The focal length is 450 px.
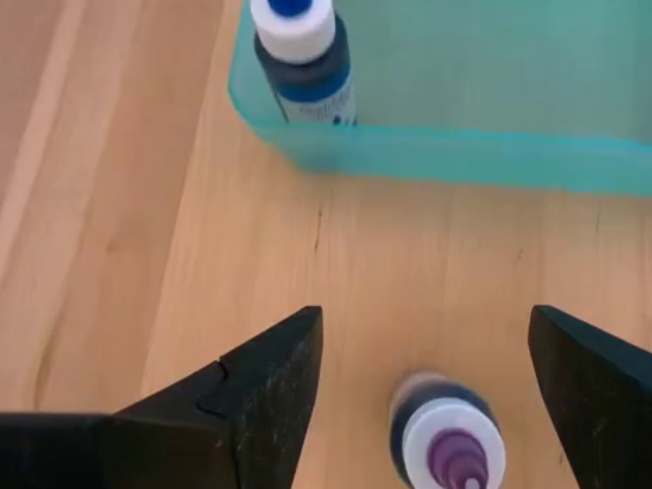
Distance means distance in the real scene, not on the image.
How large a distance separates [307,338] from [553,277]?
0.169 m

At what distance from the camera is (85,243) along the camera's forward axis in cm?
24.1

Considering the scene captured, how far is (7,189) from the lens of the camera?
25.3cm

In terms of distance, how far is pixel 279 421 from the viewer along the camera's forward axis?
7.7 centimetres

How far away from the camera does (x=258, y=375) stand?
0.235 feet

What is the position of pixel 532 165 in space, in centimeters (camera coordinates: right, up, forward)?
(9.2, 3.5, 19.3)

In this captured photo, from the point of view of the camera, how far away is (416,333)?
21.4 centimetres

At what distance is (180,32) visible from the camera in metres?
0.267

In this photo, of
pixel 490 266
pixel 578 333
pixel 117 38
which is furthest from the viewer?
pixel 117 38

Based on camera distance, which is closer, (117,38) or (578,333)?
(578,333)

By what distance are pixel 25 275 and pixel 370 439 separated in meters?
0.188

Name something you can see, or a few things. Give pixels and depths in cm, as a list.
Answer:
- purple-capped bottle (448, 446): 12.8 cm

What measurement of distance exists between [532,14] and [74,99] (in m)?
0.263

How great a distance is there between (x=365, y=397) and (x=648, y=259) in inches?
6.20

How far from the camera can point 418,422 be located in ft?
0.434

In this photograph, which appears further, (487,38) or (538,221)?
(487,38)

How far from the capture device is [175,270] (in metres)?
0.234

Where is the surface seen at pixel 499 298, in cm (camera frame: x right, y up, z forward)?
(8.5, -2.6, 21.4)
